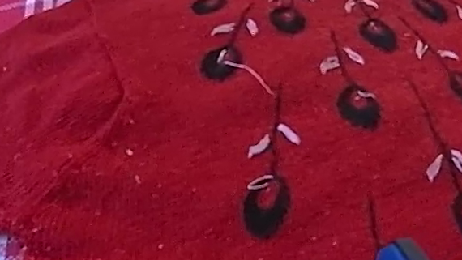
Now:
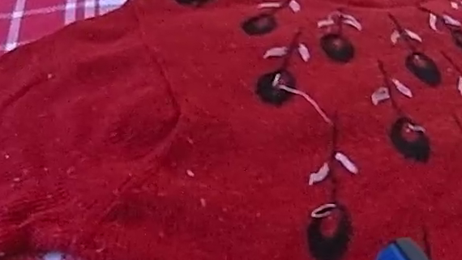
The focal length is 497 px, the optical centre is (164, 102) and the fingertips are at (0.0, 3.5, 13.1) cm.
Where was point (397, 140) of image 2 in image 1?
[345, 108]
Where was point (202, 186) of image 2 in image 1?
[139, 164]
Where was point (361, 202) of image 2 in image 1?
[301, 173]
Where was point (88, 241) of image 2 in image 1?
[26, 222]
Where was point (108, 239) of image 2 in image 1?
[44, 219]
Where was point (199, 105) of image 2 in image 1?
[142, 86]
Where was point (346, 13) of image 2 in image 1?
out of view
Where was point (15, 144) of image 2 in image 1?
out of view
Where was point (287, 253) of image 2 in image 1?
[221, 226]
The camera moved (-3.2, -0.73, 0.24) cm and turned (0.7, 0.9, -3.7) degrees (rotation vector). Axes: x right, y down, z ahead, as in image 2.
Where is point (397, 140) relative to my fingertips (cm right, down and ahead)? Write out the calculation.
Same point in image 1: (345, 108)
Lens distortion: too large to triangulate
Estimated depth ≈ 21.8 cm
Right of the camera ≈ 11.1 cm
Down from the camera ≈ 1.8 cm
From the fingertips = (right, down, depth) - fingertips = (11.1, 1.8, 21.8) - (0.0, 3.5, 13.1) = (11.1, -1.7, 8.7) cm
Between the fingers? no
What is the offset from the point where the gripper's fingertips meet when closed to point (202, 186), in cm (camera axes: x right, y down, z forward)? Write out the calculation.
Same point in image 1: (139, 164)
Lens distortion: small
With the camera's turn undone = (139, 164) rotated by (-0.7, -0.9, 3.7) degrees = (127, 168)
Shift in x = 127 - 202 = -75 px
Pixels from centre = 127 - 164 = -37 px
Depth = (focal length × move right - pixels from centre × move ahead) / shift = (497 × (-3.2) - (-37) × 0.24) / (-75) = (-1590.4 - (-8.88)) / (-75) = -1581.52 / (-75) = 21.1 cm
Right of the camera = (x - centre x) × depth / focal length = (202 - 164) × 21.1 / 497 = 1.6 cm
Down from the camera = (y - centre y) × depth / focal length = (186 - 102) × 21.1 / 497 = 3.6 cm
From the fingertips = (right, down, depth) - fingertips = (1.6, 3.6, 21.1) - (0.0, 3.5, 13.1) = (1.6, 0.1, 8.0) cm
Between the fingers? no
